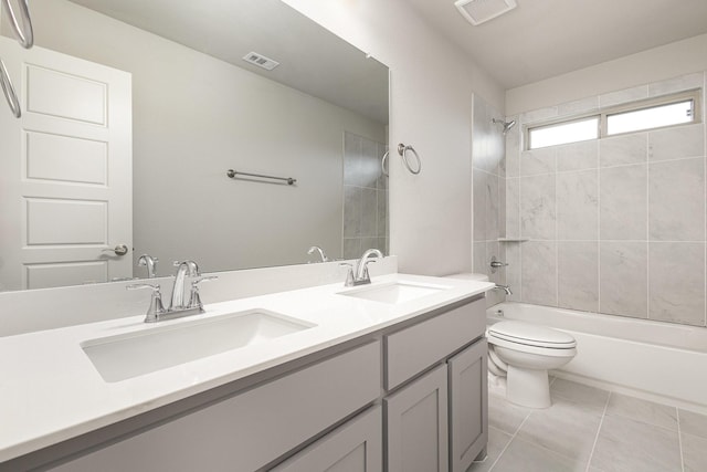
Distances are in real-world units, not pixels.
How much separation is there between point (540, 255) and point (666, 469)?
185cm

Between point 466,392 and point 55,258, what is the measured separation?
1440mm

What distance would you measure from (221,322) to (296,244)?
520 millimetres

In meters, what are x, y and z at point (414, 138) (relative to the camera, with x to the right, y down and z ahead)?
(0.39, -0.61, 2.05)

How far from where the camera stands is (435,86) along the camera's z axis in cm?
224

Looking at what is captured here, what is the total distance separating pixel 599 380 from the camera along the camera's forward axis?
223 cm

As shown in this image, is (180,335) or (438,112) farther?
(438,112)

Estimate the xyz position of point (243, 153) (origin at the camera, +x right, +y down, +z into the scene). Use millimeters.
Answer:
(-412, -311, 1218)

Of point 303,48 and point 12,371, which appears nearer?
point 12,371

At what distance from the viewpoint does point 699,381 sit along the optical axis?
1.89m

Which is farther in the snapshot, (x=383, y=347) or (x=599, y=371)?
(x=599, y=371)

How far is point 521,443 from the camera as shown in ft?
5.47

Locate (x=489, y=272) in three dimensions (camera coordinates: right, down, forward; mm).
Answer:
(1235, 330, 2939)

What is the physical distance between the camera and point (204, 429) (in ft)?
1.81

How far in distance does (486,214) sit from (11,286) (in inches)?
115

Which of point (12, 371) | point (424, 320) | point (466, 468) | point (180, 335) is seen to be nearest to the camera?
point (12, 371)

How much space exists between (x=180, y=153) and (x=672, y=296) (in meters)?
3.36

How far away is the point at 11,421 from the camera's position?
1.33 ft

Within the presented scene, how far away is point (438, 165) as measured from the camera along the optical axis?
2258 millimetres

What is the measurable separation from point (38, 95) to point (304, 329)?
2.88ft

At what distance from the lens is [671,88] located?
246cm

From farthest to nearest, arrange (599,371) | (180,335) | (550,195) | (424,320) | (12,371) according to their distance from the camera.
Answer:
(550,195), (599,371), (424,320), (180,335), (12,371)

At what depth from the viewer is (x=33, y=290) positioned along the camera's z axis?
791 millimetres
